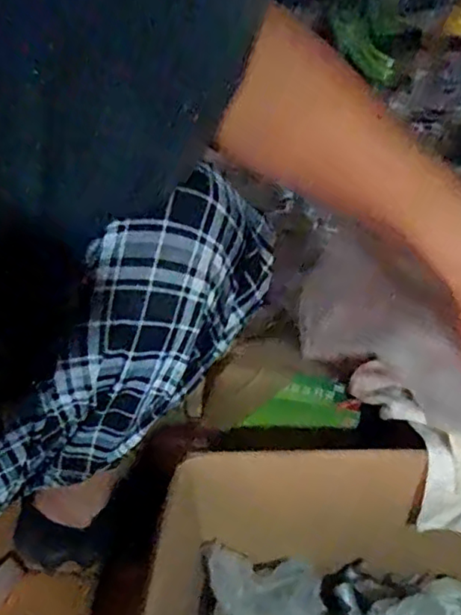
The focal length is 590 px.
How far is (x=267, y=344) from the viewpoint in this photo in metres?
0.564

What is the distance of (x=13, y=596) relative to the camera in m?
0.621

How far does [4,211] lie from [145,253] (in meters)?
0.083

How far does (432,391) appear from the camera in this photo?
0.455 meters

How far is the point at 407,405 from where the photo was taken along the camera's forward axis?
47.2cm

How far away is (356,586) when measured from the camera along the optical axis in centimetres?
51.4

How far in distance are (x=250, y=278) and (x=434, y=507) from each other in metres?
0.233

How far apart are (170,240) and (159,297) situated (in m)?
0.036

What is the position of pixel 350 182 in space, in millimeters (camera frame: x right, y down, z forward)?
(66, -62, 340)

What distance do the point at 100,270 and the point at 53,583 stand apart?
436 mm

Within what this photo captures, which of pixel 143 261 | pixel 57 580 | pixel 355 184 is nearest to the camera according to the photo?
pixel 355 184

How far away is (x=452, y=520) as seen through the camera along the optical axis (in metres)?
0.447

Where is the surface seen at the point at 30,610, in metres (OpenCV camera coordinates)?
(-0.223, 0.340, 0.614)

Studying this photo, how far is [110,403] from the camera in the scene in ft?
1.344

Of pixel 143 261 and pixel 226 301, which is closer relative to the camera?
pixel 143 261

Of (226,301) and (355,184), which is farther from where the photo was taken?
(226,301)

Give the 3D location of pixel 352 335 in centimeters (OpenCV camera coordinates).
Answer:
(7.5, 2.1, 36.3)

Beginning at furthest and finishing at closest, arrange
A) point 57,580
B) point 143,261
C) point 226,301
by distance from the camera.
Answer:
point 57,580 > point 226,301 > point 143,261

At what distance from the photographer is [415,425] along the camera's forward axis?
0.459m

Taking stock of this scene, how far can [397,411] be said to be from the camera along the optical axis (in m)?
0.478

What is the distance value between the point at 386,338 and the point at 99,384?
190 mm

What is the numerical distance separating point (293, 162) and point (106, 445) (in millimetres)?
240
